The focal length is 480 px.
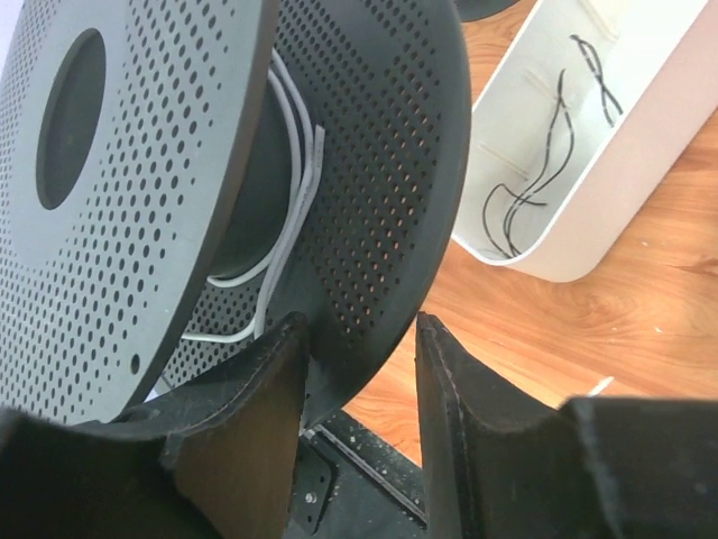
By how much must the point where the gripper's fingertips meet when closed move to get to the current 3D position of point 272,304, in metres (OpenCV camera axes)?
(-0.027, -0.006, 0.006)

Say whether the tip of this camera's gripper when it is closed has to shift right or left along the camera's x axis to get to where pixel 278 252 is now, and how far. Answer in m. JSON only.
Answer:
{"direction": "left", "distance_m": 0.024}

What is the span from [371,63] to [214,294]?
9.6 centimetres

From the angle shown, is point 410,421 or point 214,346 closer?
point 214,346

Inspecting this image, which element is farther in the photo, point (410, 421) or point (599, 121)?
point (410, 421)

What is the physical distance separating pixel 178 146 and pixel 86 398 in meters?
0.062

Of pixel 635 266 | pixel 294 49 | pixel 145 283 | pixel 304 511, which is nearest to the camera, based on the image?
pixel 145 283

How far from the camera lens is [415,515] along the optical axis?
38.3 centimetres

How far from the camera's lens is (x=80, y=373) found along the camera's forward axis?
0.116 meters

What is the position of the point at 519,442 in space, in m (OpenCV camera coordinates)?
(0.015, 0.016, 0.043)

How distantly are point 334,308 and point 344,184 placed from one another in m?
0.036

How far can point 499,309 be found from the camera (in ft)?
1.188

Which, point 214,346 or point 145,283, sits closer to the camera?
point 145,283

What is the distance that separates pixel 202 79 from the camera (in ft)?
0.323

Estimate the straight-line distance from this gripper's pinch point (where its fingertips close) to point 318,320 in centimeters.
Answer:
1.4

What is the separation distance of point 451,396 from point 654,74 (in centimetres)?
22.9

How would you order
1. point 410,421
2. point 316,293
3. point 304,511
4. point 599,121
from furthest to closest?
point 304,511 → point 410,421 → point 599,121 → point 316,293

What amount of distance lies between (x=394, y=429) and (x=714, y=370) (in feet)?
0.800

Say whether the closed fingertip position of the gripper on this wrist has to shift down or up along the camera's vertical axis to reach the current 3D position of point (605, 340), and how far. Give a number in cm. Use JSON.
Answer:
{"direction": "down", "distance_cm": 2.8}

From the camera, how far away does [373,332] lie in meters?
0.128

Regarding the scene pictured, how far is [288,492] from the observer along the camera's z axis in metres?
0.118

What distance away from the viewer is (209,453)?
0.066 m

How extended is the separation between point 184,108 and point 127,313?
0.046 m

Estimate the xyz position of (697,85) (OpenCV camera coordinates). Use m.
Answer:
(0.182, -0.099, 0.249)

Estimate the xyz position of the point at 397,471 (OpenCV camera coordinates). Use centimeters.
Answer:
(3.4, 17.3, 41.4)

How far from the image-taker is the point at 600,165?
247mm

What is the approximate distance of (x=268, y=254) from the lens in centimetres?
15.7
